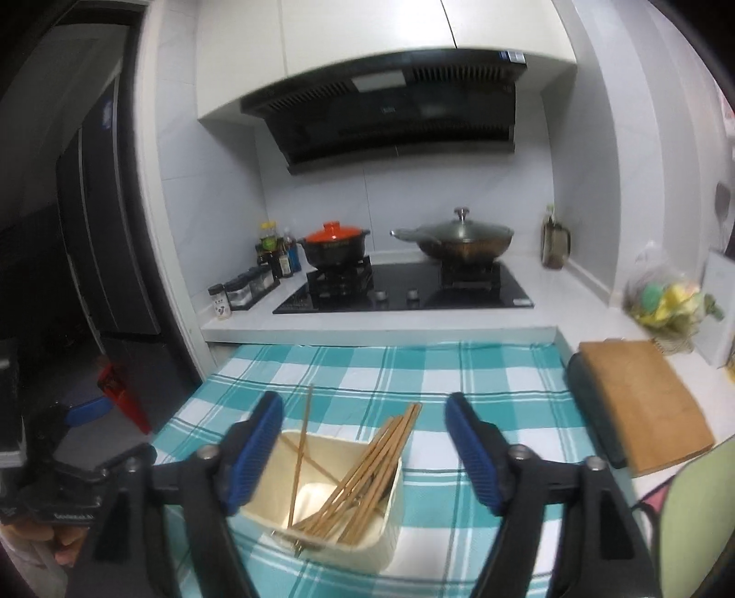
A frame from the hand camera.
- the red-lidded pot width estimate (centimeters): 20
- greater camera distance (the wok seen at (465, 241), the container seen at (218, 293)): container
- spatial distance the wok seen at (465, 241) to the red-lidded pot seen at (333, 245) (centimeters): 40
- the red-lidded pot/the wooden chopstick seen at (302, 441) closer to camera: wooden chopstick
